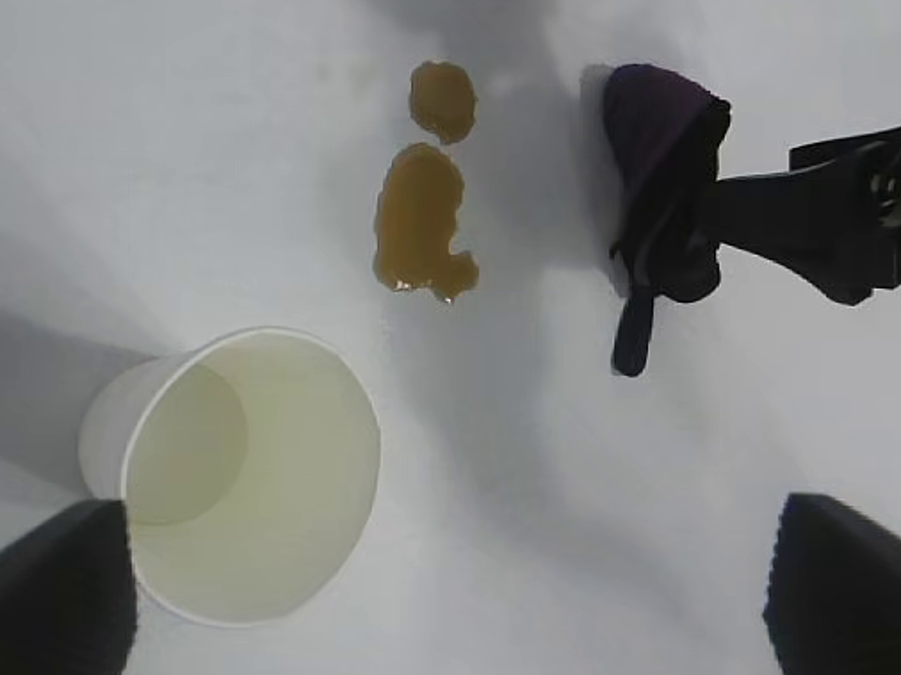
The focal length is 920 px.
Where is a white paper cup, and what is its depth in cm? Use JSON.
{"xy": [239, 444], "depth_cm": 28.6}
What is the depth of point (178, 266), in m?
0.277
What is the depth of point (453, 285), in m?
0.335
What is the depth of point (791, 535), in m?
0.118
